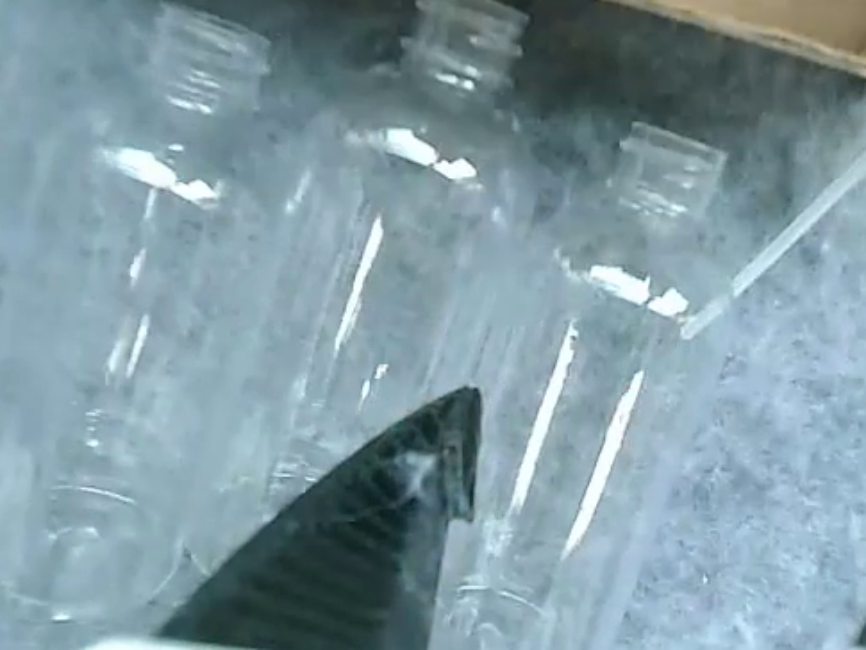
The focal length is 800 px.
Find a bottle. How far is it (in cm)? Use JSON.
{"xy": [595, 406], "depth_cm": 17.1}
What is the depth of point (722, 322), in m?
0.166
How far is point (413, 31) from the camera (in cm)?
15.8
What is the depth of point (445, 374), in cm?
17.1
